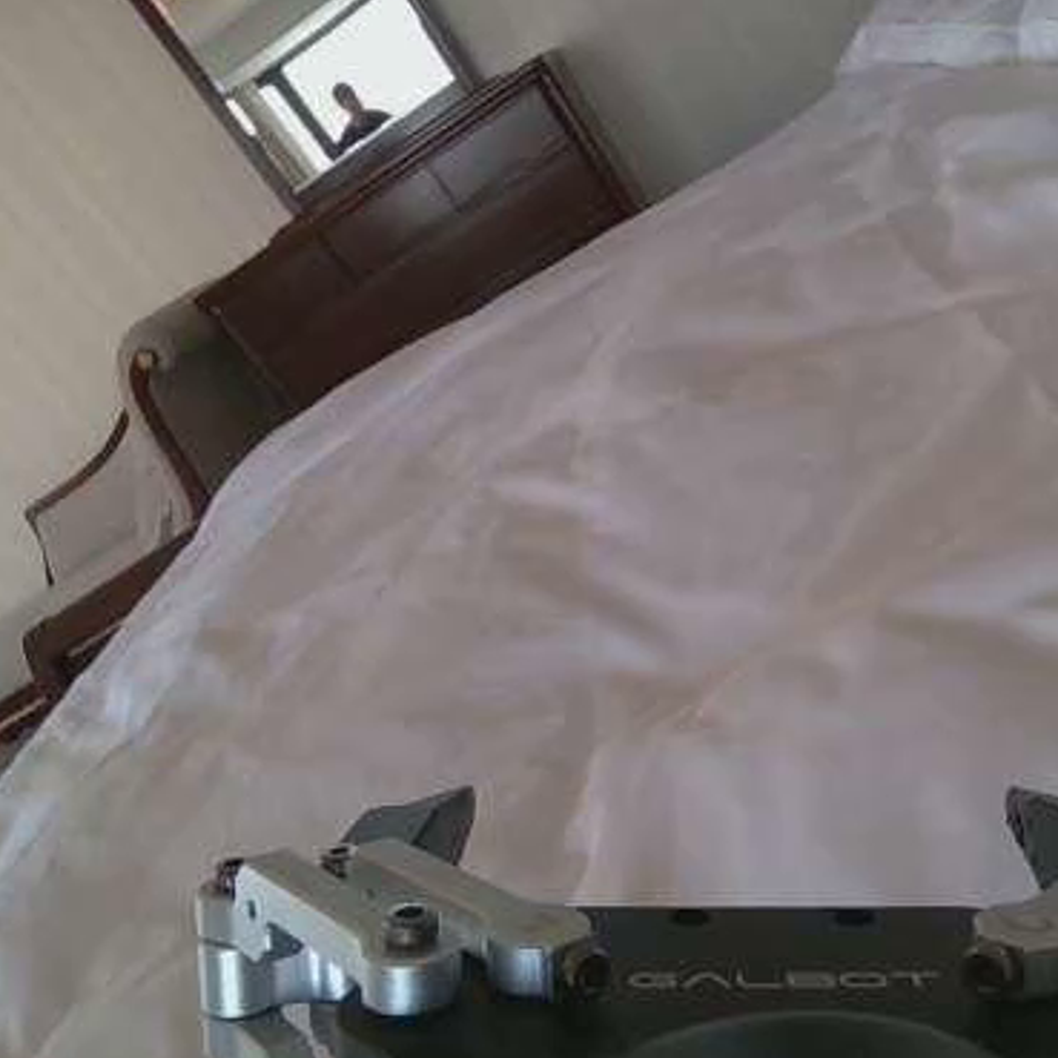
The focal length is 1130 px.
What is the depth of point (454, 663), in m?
0.60
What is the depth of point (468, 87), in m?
3.27
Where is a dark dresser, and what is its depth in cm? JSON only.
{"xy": [508, 184], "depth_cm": 297.9}
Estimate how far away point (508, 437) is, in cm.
89.5
